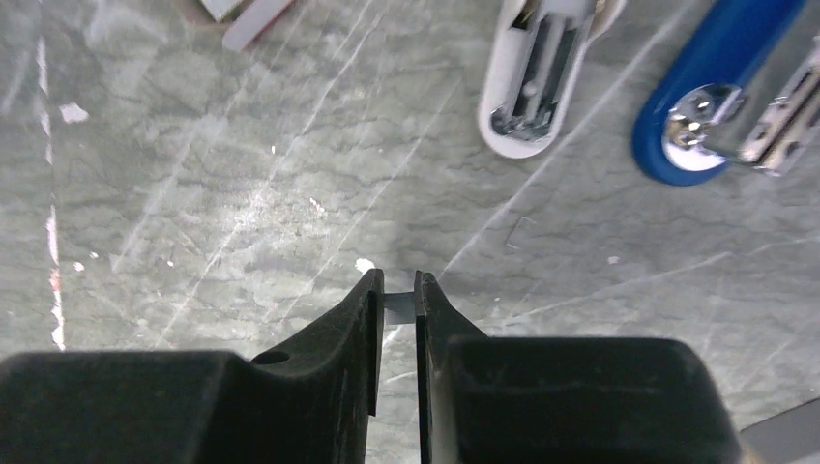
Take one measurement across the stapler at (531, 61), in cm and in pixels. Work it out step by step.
Actual size ≈ 2.8 cm
Endpoints: (494, 42), (575, 84)
Size in the image = √((575 − 494)² + (84 − 42)²) = 91 px
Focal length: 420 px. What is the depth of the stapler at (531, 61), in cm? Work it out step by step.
Depth = focal length × actual size ÷ size in the image = 420 × 2.8 ÷ 91 = 12.9 cm
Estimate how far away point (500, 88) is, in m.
0.132
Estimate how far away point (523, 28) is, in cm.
12.3
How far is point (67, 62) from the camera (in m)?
0.135
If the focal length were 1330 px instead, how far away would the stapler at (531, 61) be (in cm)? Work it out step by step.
Depth = focal length × actual size ÷ size in the image = 1330 × 2.8 ÷ 91 = 40.9 cm
